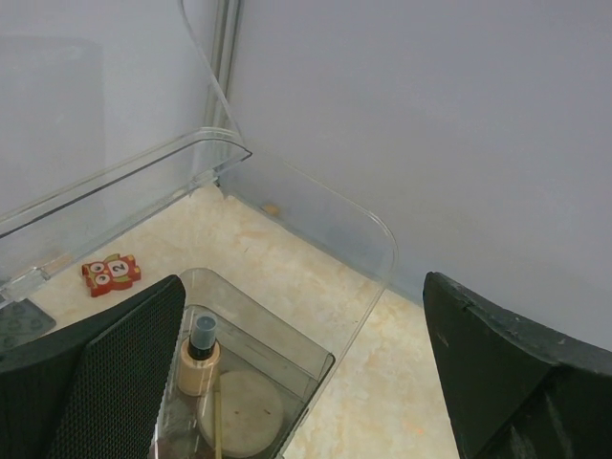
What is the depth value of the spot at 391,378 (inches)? 23.2 inches
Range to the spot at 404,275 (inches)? 30.2 inches
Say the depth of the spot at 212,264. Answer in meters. 0.661 meters
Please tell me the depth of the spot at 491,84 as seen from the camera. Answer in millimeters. 555 millimeters
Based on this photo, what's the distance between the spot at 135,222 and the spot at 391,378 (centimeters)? 45.4 centimeters
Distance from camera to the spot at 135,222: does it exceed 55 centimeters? no
